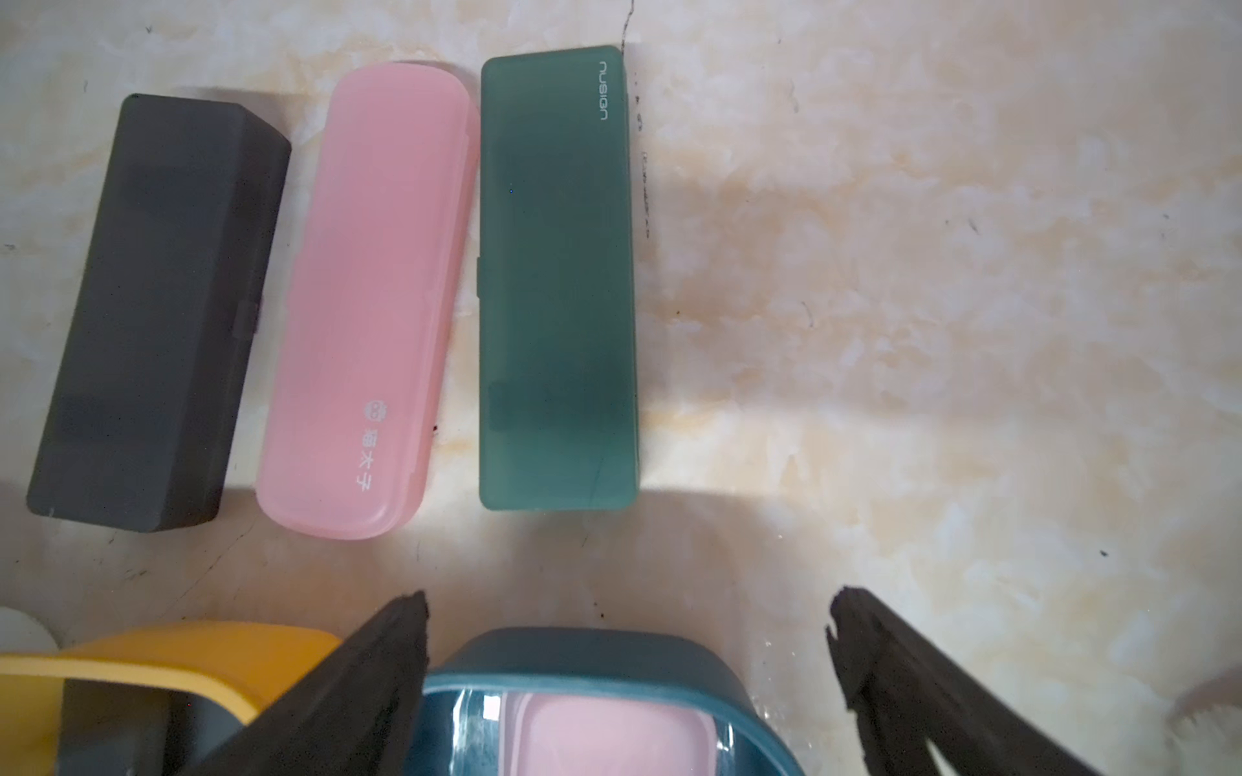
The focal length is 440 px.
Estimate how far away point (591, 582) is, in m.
0.208
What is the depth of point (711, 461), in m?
0.209
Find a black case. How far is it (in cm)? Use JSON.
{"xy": [131, 462], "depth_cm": 20.5}
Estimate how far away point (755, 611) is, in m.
0.201
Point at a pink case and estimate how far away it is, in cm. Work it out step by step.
Position in the image: (372, 286)
Edges: (332, 537), (410, 64)
Size in the image = sqrt((410 - 332)^2 + (537 - 64)^2) = 479 px
Physical size ≈ 22.5 cm
Distance from the camera = focal length * physical size / size in the image = 440 * 22.5 / 479 = 20.7 cm
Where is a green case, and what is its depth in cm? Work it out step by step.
Position in the image: (558, 373)
Edges: (553, 51), (559, 509)
Size in the image = sqrt((559 - 553)^2 + (509 - 51)^2) = 458 px
Physical size ≈ 20.0 cm
Distance from the camera = focal length * physical size / size in the image = 440 * 20.0 / 458 = 19.2 cm
